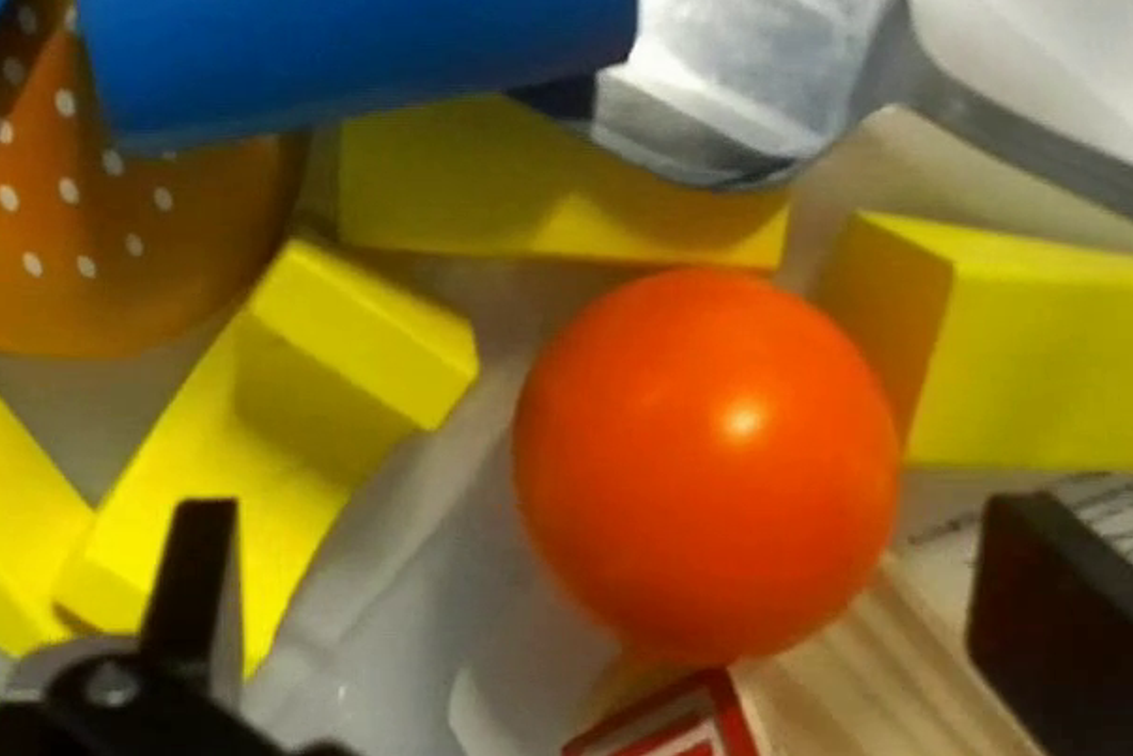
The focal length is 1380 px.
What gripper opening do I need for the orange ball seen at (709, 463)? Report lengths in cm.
4.8 centimeters
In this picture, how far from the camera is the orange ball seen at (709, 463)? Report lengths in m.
0.161 meters
